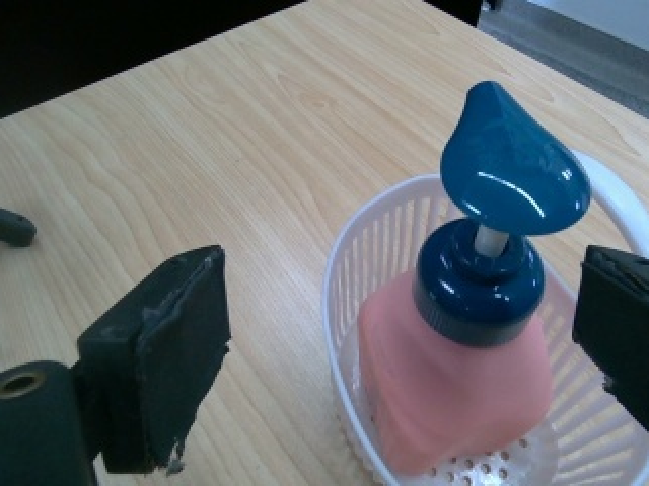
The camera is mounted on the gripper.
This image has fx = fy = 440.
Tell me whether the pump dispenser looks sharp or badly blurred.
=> Fairly sharp
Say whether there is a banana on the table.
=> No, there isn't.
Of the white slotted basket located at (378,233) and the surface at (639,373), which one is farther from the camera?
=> the white slotted basket located at (378,233)
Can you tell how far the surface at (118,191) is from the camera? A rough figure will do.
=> 34 centimeters
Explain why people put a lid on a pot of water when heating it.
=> A lid traps heat and steam, so the water boils sooner.
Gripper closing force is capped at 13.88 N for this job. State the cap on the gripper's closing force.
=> 13.88 N
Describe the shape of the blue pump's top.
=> Like a teardrop
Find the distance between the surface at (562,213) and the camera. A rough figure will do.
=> 9 centimeters
